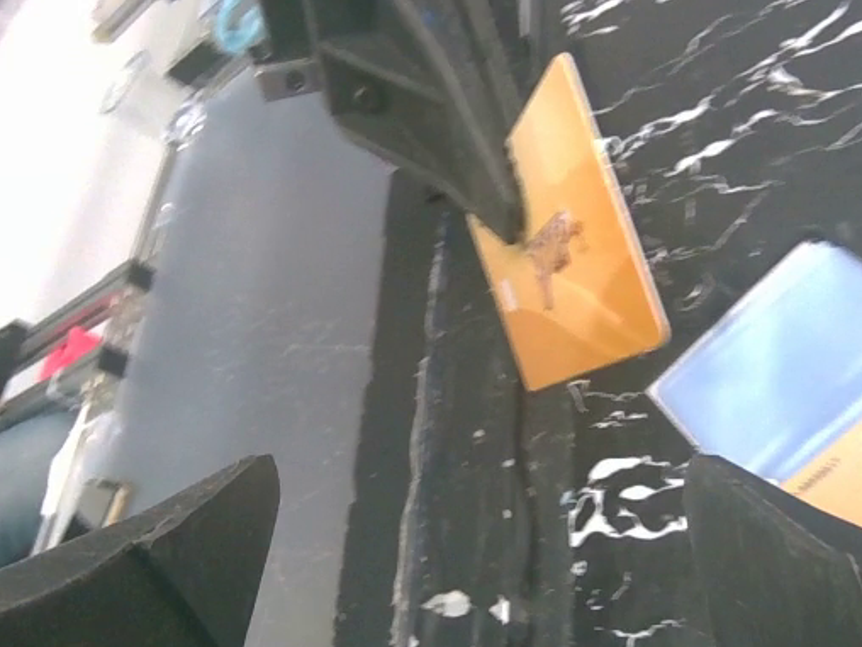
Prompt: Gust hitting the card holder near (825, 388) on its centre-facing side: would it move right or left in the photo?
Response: right

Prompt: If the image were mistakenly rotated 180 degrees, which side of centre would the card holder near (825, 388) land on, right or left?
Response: left

